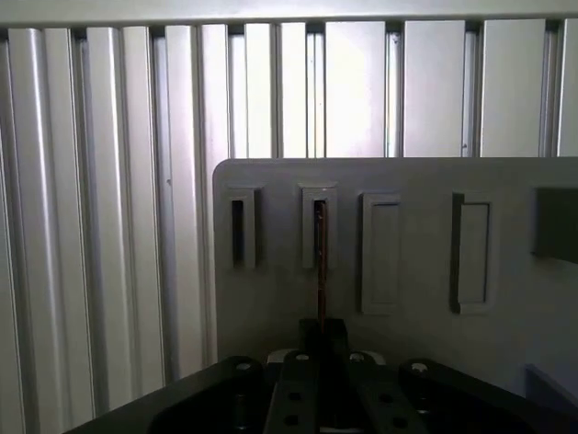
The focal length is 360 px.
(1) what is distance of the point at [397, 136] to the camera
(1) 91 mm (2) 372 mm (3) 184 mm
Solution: (3) 184 mm
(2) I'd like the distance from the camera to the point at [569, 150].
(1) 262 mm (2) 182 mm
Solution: (2) 182 mm
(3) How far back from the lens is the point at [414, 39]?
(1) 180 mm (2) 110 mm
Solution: (1) 180 mm
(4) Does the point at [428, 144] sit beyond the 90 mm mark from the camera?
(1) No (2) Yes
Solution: (2) Yes
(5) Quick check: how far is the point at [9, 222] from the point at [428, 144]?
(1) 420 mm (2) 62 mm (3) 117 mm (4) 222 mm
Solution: (4) 222 mm
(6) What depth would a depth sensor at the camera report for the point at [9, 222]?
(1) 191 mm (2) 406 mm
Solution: (1) 191 mm
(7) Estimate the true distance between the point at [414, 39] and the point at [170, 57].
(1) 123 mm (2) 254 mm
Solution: (1) 123 mm
